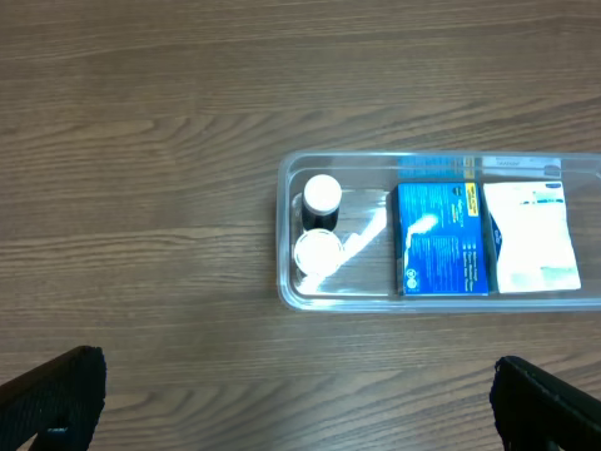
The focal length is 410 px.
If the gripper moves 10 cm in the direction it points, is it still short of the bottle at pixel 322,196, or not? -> Yes
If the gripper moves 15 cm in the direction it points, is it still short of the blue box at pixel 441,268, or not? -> Yes
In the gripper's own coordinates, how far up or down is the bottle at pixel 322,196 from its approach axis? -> In the tool frame, the vertical correction needed to align with the bottle at pixel 322,196 is 4.5 cm down.
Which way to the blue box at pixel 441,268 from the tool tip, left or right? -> Right, no doubt.
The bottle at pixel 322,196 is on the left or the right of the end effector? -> Should be right.
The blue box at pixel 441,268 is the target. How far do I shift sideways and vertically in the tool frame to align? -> It's 13.9 cm right and 13.7 cm down in the gripper's frame.
